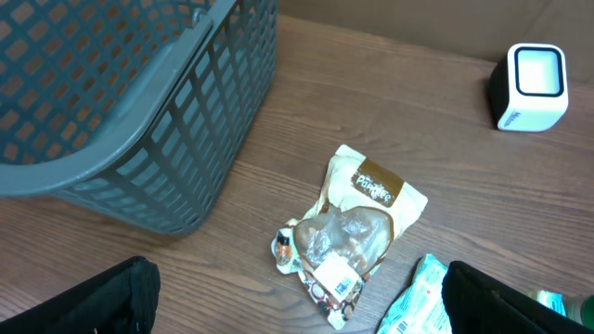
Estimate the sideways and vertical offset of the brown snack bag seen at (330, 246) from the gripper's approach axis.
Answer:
The gripper should go 4.2 cm right and 18.9 cm down.
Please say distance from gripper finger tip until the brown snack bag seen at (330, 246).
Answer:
I estimate 30.4 cm.
